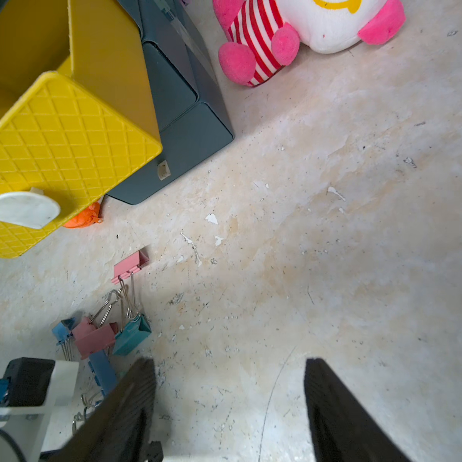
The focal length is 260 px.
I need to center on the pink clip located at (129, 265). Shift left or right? left
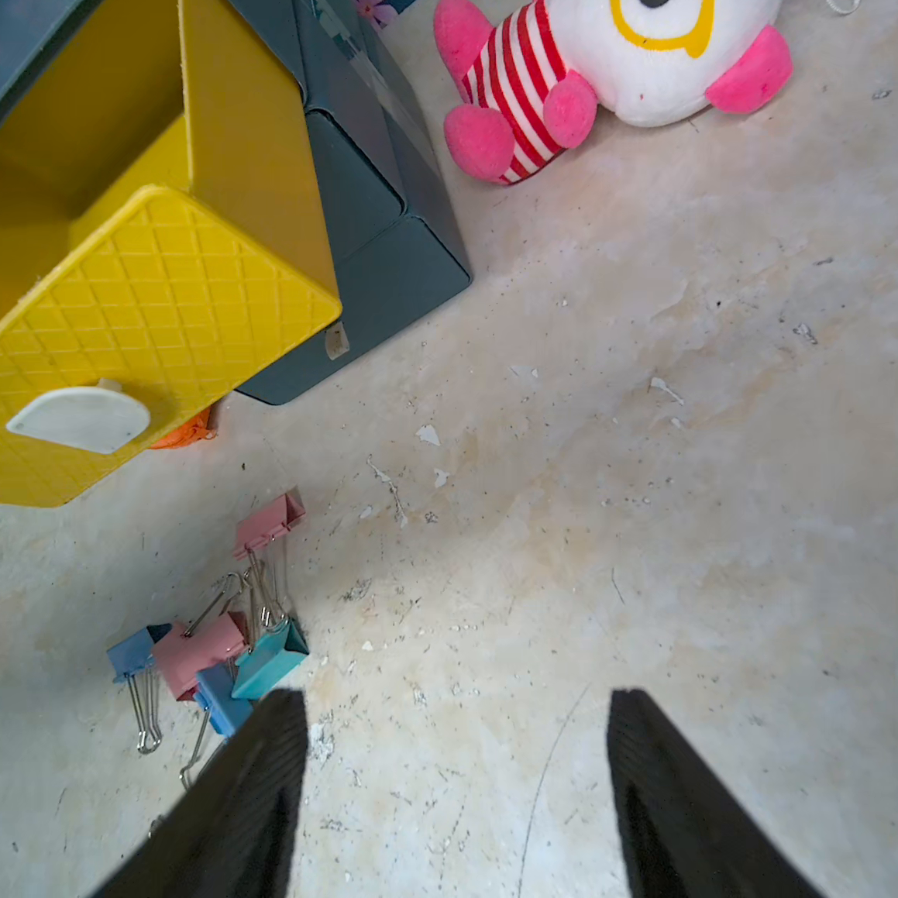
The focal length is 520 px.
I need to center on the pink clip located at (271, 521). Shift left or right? left
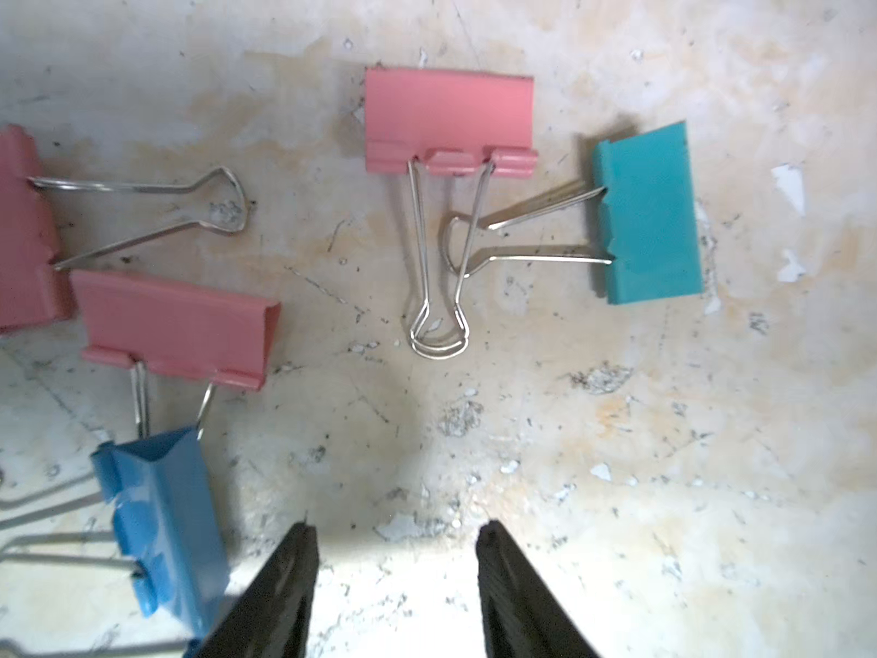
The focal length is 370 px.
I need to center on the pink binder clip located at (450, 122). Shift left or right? right
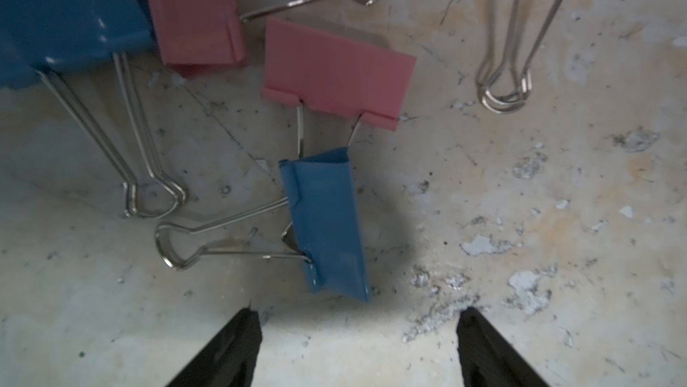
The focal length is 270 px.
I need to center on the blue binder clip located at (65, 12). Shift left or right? left
